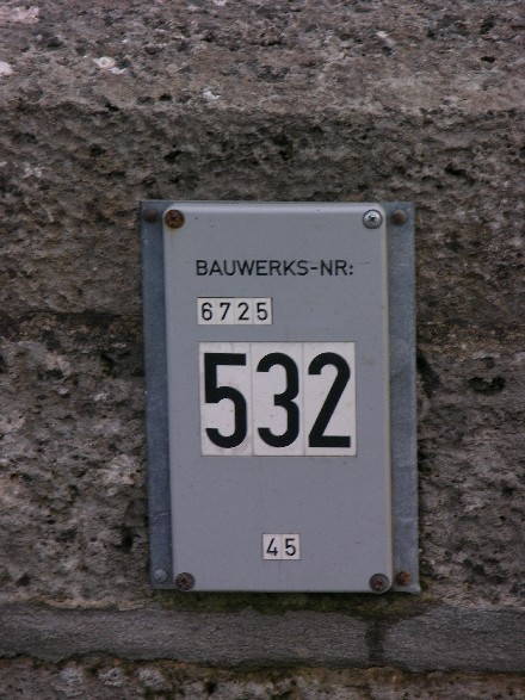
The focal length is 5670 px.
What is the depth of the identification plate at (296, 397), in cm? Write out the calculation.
Edges: (278, 202), (278, 591)
Actual span ~ 19.7 cm
Span in the image = 591 - 202 = 389 px
Depth = focal length * actual span / span in the image = 5670 * 19.7 / 389 = 287.1 cm
